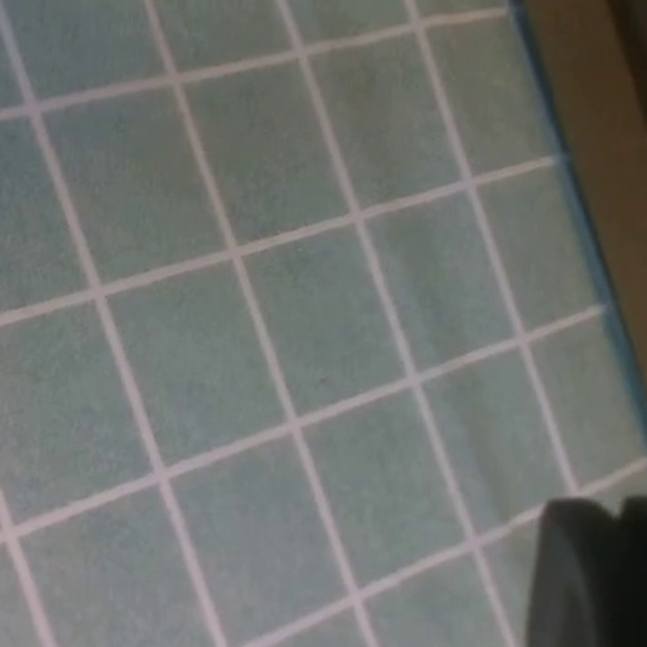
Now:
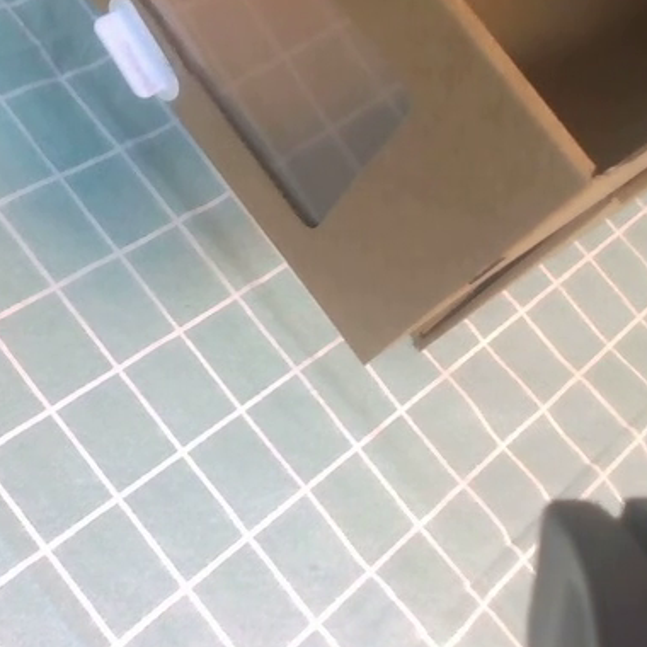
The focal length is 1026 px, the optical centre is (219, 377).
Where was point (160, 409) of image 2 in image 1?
[212, 568]
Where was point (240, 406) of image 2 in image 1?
[356, 589]
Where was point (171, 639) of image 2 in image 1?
out of view
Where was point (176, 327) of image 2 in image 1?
[290, 416]
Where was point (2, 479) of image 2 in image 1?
out of view
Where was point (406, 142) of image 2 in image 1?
out of view
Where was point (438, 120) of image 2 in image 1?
out of view
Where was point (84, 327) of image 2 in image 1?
[125, 383]
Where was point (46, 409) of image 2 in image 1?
[2, 530]
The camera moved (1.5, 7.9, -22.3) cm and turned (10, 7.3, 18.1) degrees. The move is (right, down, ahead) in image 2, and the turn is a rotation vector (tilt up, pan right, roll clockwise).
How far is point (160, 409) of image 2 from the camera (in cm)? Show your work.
Match in image 1: (212, 568)
Lens distortion: small
Without the rotation = (212, 568) rotated by (-10, -7.3, -18.1) degrees = (171, 774)
Shift in y = 774 - 409 = 365 px
Pixels from centre = 774 - 377 = 397 px
Depth = (focal length * move down - pixels from centre * move ahead) / shift = (1026 * 7.9 - 397 * (-22.3)) / 365 = (8105.4 - (-8853.1)) / 365 = 16958.5 / 365 = 46.5 cm
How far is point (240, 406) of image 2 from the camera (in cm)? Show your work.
Match in image 1: (356, 589)
Lens distortion: small
Without the rotation = (356, 589) rotated by (-10, -7.3, -18.1) degrees = (320, 742)
Shift in y = 742 - 406 = 336 px
Pixels from centre = 742 - 377 = 365 px
Depth = (focal length * move down - pixels from centre * move ahead) / shift = (1026 * 7.9 - 365 * (-22.3)) / 336 = (8105.4 - (-8139.5)) / 336 = 16244.9 / 336 = 48.3 cm
